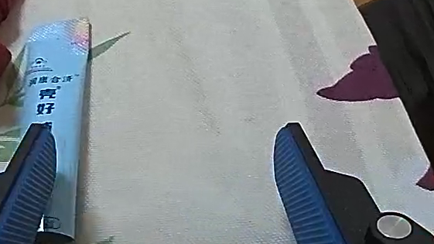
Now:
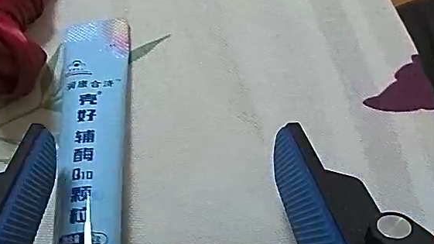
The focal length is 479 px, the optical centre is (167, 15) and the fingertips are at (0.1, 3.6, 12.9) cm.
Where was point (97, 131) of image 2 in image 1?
[55, 123]
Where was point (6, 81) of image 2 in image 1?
out of view
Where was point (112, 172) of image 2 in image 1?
[68, 163]
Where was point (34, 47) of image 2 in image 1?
out of view
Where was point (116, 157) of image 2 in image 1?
[73, 148]
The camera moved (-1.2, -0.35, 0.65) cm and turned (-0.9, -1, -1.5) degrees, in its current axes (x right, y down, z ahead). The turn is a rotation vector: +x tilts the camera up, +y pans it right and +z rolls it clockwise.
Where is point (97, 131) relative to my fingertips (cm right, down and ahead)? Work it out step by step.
Same point in image 1: (55, 123)
Lens distortion: small
Without the rotation = (55, 123) rotated by (0.9, 1, 1.5) degrees = (61, 112)
Shift in x = 61 - 97 = -36 px
Pixels from centre = 61 - 167 = -106 px
Depth = (focal length * move right - pixels from centre * move ahead) / shift = (479 * (-1.2) - (-106) * 0.65) / (-36) = (-574.8 - (-68.9)) / (-36) = -505.9 / (-36) = 14.1 cm
Right of the camera = (x - centre x) * depth / focal length = (97 - 167) * 14.1 / 479 = -2.1 cm
Down from the camera = (y - centre y) * depth / focal length = (131 - 15) * 14.1 / 479 = 3.4 cm
Offset = (right, down, depth) - fingertips = (-2.1, 3.4, 14.1) - (0.1, 3.6, 12.9) = (-2.2, -0.2, 1.2) cm
Would closing now pinch that exact spot? maybe
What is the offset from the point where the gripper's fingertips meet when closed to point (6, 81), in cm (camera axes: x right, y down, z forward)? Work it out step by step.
Same point in image 1: out of view, so can't triangulate
Depth ≈ 13.9 cm
Right of the camera ≈ -4.9 cm
Down from the camera ≈ 2.0 cm
Offset = (right, down, depth) - fingertips = (-4.9, 2.0, 13.9) - (0.1, 3.6, 12.9) = (-5.0, -1.6, 1.0) cm
Would closing now pinch that exact spot? no
